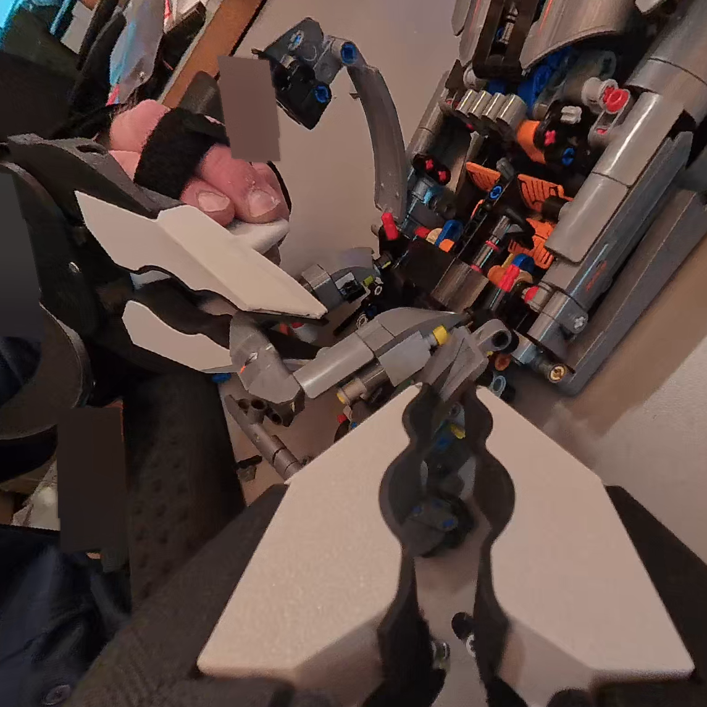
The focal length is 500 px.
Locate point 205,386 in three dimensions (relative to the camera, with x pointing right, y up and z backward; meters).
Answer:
(-0.102, -0.030, -0.386)

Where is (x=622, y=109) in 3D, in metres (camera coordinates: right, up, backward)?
(0.078, 0.068, -0.145)

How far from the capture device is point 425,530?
6.90 inches

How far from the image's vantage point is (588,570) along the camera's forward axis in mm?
67

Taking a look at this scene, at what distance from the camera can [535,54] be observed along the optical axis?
0.504 feet

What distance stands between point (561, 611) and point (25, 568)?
0.40 metres

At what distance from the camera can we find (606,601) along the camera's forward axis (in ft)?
0.20

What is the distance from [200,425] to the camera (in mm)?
354

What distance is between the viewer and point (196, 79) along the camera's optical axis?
2.224 ft

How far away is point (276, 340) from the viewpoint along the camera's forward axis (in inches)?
7.98

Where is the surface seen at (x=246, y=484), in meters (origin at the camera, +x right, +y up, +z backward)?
(-0.063, -0.084, -0.312)

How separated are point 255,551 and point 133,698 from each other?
2.5 centimetres

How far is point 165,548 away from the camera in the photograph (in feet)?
1.01

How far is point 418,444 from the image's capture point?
120 millimetres
